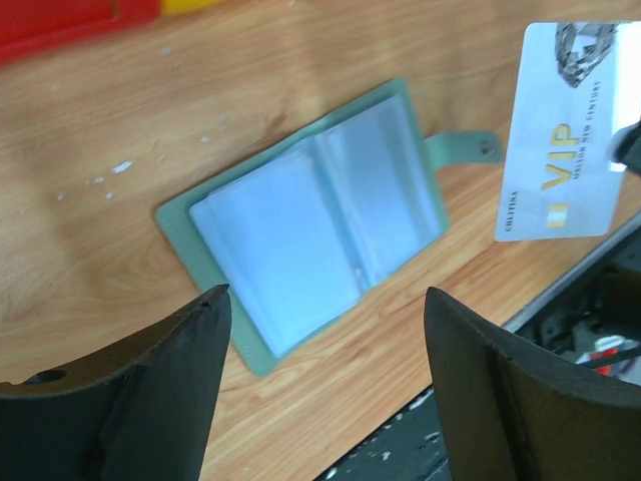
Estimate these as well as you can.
To be level with the pale credit card, the gripper must still advance 7.3 centimeters.
Aligning the TCP with the pale credit card requires a shift to the right.
